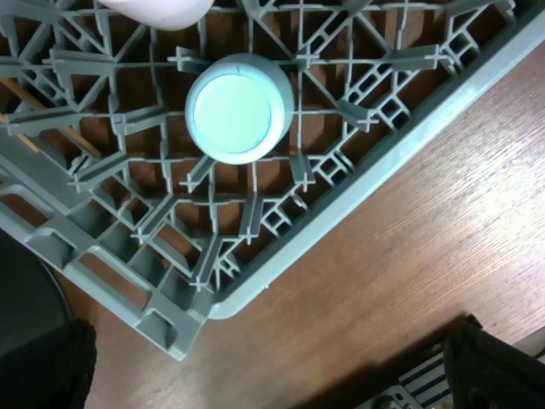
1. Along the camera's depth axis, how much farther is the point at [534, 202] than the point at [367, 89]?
4.6 cm
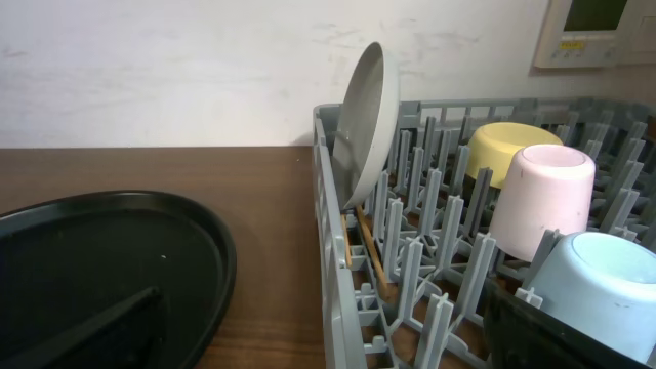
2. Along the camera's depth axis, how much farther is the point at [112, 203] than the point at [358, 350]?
29.1 cm
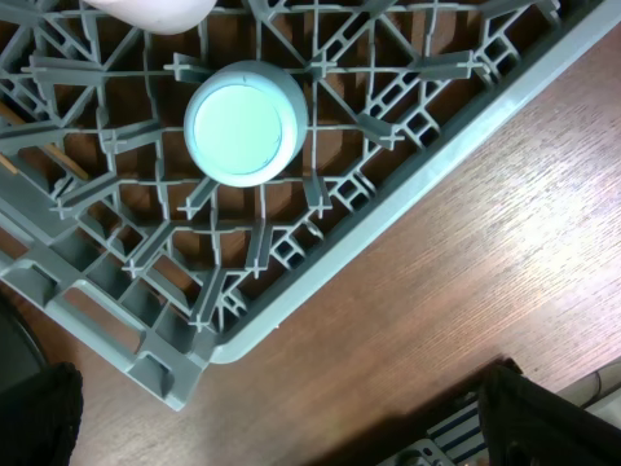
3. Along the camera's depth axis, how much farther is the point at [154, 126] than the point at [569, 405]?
21.5 cm
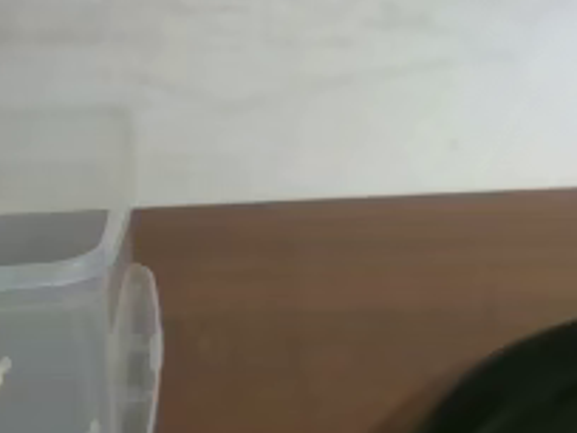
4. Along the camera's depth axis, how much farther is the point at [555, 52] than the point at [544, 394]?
19.5 cm
